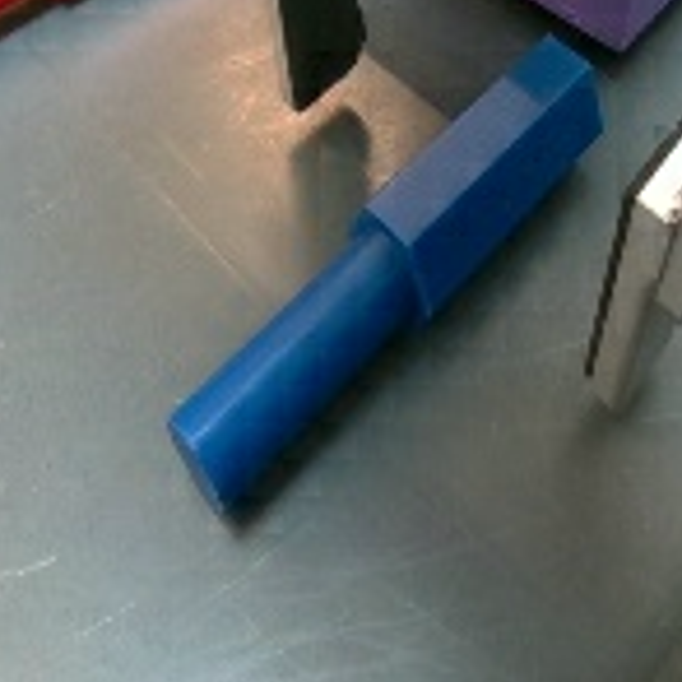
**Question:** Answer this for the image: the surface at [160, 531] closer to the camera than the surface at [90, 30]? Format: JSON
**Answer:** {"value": true}

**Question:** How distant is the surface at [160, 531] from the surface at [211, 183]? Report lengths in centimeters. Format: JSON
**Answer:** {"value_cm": 6.5}

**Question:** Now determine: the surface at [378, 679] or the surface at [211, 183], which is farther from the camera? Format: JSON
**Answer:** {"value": "surface at [211, 183]"}

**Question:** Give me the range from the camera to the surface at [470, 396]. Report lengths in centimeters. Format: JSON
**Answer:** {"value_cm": 13.7}

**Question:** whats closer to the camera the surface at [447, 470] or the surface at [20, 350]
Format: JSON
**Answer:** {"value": "surface at [447, 470]"}

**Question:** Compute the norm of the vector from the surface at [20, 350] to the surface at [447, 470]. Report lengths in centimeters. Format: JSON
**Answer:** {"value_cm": 8.6}

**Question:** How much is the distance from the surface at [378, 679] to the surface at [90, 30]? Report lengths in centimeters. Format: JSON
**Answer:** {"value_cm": 15.0}

